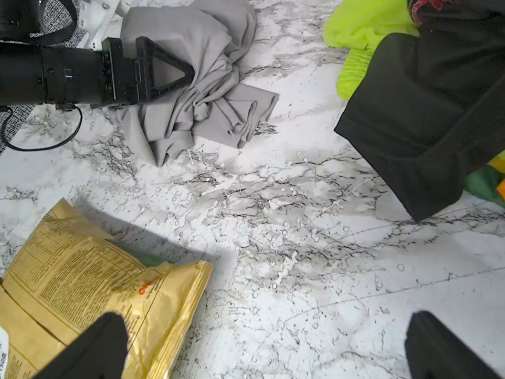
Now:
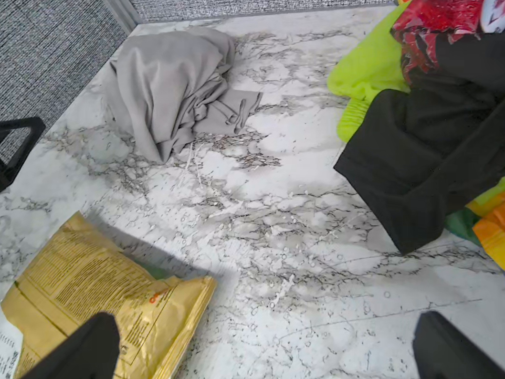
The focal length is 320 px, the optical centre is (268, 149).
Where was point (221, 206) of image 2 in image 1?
[214, 182]
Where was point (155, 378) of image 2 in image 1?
[151, 373]
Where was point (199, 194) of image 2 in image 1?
[190, 170]
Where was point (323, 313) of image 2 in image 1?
[331, 291]
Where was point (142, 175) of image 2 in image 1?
[129, 154]
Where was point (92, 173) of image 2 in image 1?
[77, 156]
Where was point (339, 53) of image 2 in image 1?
[334, 2]
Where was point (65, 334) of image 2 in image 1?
[53, 333]
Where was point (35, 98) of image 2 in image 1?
hidden
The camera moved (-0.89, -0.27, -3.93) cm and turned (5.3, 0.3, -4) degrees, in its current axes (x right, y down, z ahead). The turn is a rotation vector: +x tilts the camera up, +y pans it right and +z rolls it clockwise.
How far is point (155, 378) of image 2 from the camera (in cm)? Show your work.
Match in image 1: (151, 373)
Lens distortion: small, but non-square pixels can throw off triangulation
Depth by eye ≈ 28.1 cm
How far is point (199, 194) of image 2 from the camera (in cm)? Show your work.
Match in image 1: (190, 170)
Lens distortion: small
Without the rotation = (190, 170) rotated by (-5.3, -0.3, 4) degrees = (185, 194)
Parallax in x = 185 − 199 = -14 px
Pixels from centre = 185 − 268 = -83 px
Depth = (focal length × move right − pixels from centre × move ahead) ÷ parallax = (320 × (-0.89) − (-83) × (-3.93)) ÷ (-14) = (-284.8 − 326.19) ÷ (-14) = -610.99 ÷ (-14) = 43.6 cm
